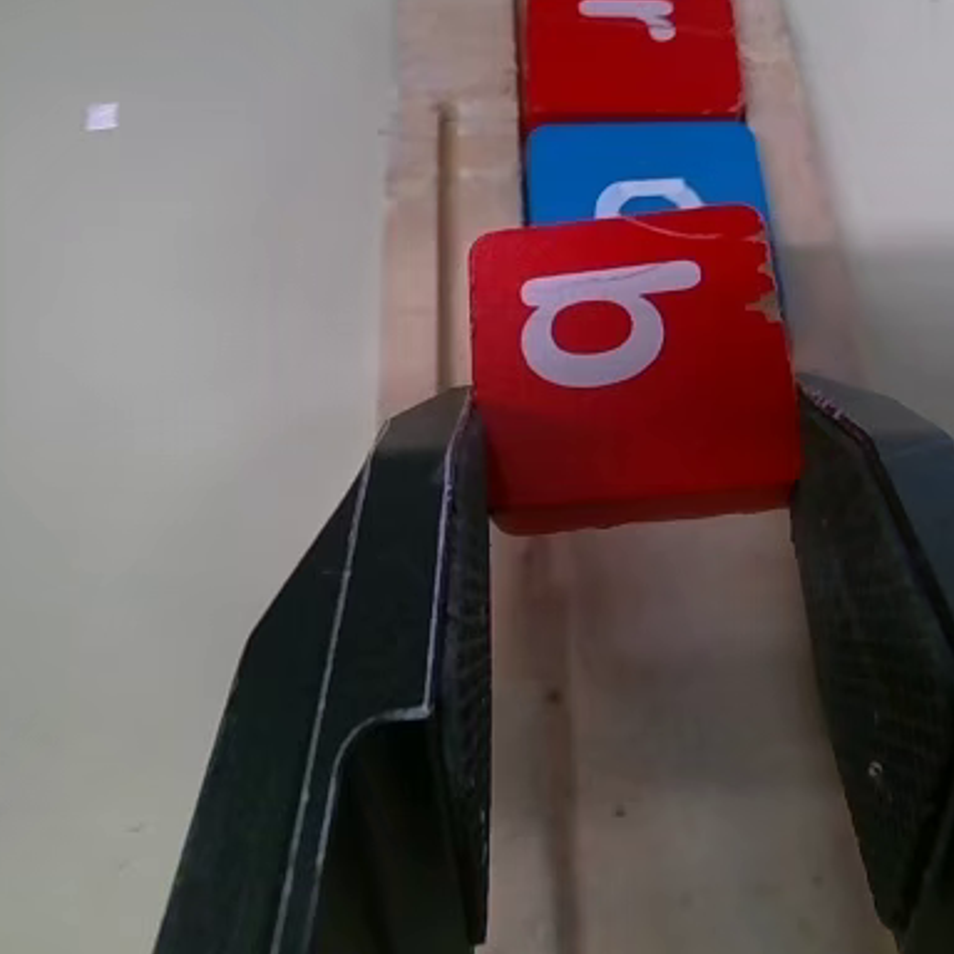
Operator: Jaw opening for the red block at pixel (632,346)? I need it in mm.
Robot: 30
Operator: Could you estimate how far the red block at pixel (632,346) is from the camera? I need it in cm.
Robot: 9.7
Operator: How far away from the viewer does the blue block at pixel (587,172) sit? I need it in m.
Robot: 0.129
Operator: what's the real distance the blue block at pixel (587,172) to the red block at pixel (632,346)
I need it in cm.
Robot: 4.0
